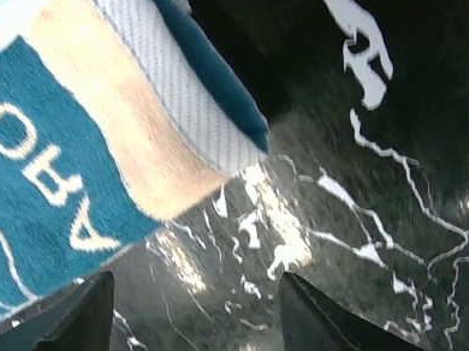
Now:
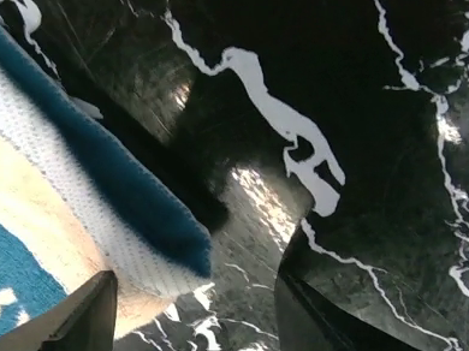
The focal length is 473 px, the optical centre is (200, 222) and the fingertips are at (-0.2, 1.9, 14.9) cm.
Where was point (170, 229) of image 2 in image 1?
[237, 114]
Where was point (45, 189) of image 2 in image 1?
[131, 71]
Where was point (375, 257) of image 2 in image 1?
[411, 149]
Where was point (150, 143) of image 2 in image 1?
[230, 37]
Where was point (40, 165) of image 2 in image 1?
[132, 46]
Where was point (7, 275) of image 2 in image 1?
[79, 161]
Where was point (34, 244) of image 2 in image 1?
[107, 129]
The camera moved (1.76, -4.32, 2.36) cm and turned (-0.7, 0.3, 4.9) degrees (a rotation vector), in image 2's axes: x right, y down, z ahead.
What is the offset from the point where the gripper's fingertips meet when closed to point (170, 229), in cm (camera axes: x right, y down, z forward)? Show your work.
In image 1: (237, 114)
Lens distortion: small
Without the rotation = (237, 114) rotated by (0.7, -0.3, -4.9) degrees = (225, 105)
Shift in y = 105 - 229 = -124 px
Pixels from centre = 105 - 222 = -117 px
Depth = (focal length * move down - pixels from centre * move ahead) / shift = (473 * (-4.32) - (-117) * 2.36) / (-124) = (-2043.36 - (-276.12)) / (-124) = -1767.24 / (-124) = 14.3 cm
Right of the camera = (x - centre x) * depth / focal length = (170 - 200) * 14.3 / 473 = -0.9 cm
Down from the camera = (y - centre y) * depth / focal length = (229 - 222) * 14.3 / 473 = 0.2 cm
Offset = (right, down, depth) - fingertips = (-0.9, 0.2, 14.3) - (-0.2, 1.9, 14.9) = (-0.7, -1.7, -0.6) cm
Between the fingers? maybe
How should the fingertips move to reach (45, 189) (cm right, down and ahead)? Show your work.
In image 1: (131, 71)
Lens distortion: small
Without the rotation = (131, 71) rotated by (0.7, -0.3, -4.9) degrees = (115, 71)
Shift in y = 71 - 189 = -118 px
Pixels from centre = 71 - 222 = -151 px
Depth = (focal length * move down - pixels from centre * move ahead) / shift = (473 * (-4.32) - (-151) * 2.36) / (-118) = (-2043.36 - (-356.36)) / (-118) = -1687 / (-118) = 14.3 cm
Right of the camera = (x - centre x) * depth / focal length = (45 - 200) * 14.3 / 473 = -4.7 cm
Down from the camera = (y - centre y) * depth / focal length = (189 - 222) * 14.3 / 473 = -1.0 cm
Offset = (right, down, depth) - fingertips = (-4.7, -1.0, 14.3) - (-0.2, 1.9, 14.9) = (-4.5, -2.9, -0.6) cm
Between the fingers? no
